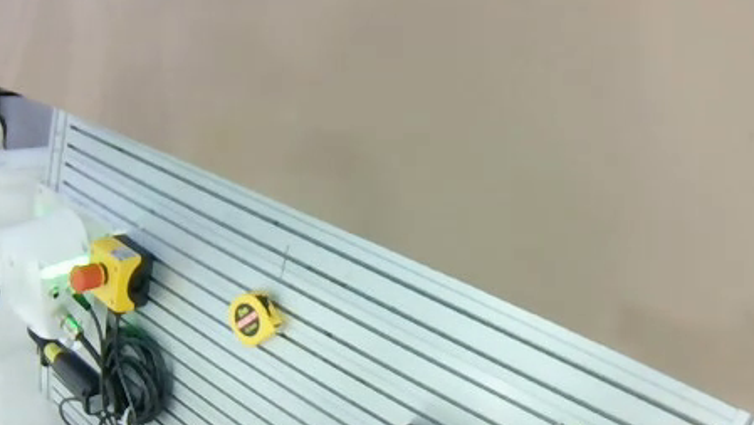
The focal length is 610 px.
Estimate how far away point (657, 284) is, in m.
0.34
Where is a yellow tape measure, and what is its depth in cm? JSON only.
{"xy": [254, 314], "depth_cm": 67.9}
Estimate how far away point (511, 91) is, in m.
0.36
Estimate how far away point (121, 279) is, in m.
0.75
